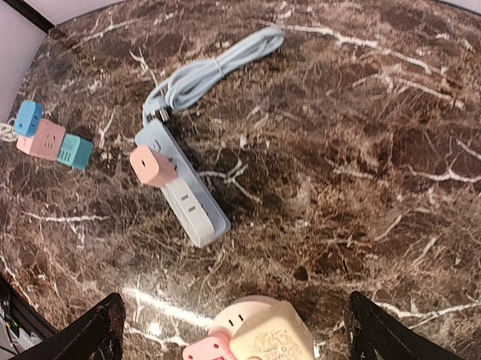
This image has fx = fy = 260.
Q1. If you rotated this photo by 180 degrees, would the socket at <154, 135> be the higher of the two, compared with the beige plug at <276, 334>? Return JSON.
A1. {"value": "no"}

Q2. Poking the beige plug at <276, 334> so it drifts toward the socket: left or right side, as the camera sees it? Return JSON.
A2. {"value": "right"}

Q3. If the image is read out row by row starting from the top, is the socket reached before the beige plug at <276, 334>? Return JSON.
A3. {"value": "yes"}

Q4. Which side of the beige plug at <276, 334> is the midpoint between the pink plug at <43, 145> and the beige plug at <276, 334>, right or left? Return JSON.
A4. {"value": "left"}

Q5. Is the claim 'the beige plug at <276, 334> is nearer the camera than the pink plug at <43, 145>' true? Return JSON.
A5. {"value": "yes"}

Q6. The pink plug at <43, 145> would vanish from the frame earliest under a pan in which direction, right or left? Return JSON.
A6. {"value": "right"}

